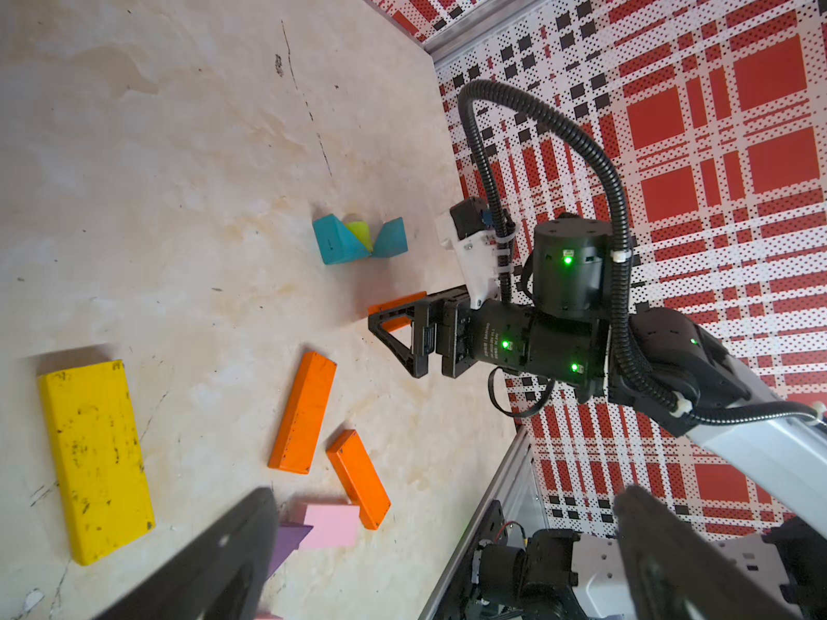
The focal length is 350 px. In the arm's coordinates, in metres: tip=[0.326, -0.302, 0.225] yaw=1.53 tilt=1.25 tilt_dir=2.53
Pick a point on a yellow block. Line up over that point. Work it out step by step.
Yellow block: pixel (85, 394)
Where the gripper would land: (139, 500)
Offset right in the picture ~ -0.038 m
Offset up in the picture ~ 0.044 m
Picture right, in the arm's axes = (cos(yaw), sin(yaw)) = (cos(1.53), sin(1.53)) = (0.041, 0.999)
Picture up, in the arm's axes = (-sin(yaw), cos(yaw)) = (-0.999, 0.041)
Move = offset right * picture right + offset up * picture up = -0.038 * (0.041, 0.999) + 0.044 * (-0.999, 0.041) = (-0.046, -0.036) m
Target = tip + move = (0.326, -0.302) + (-0.046, -0.036) = (0.280, -0.338) m
Distance to move = sqrt((-0.046)**2 + (-0.036)**2) = 0.058 m
Lined up to begin with (within 0.02 m)? 0.058 >= 0.02, so no
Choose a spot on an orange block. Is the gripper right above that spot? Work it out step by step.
Orange block: pixel (292, 455)
Where the gripper would land: (139, 500)
Offset right in the picture ~ 0.091 m
Offset up in the picture ~ 0.027 m
Picture right, in the arm's axes = (cos(yaw), sin(yaw)) = (cos(1.53), sin(1.53)) = (0.041, 0.999)
Picture up, in the arm's axes = (-sin(yaw), cos(yaw)) = (-0.999, 0.041)
Move = offset right * picture right + offset up * picture up = 0.091 * (0.041, 0.999) + 0.027 * (-0.999, 0.041) = (-0.023, 0.092) m
Target = tip + move = (0.326, -0.302) + (-0.023, 0.092) = (0.303, -0.210) m
Distance to move = sqrt((-0.023)**2 + 0.092**2) = 0.095 m
Lined up (within 0.02 m)? 0.095 >= 0.02, so no
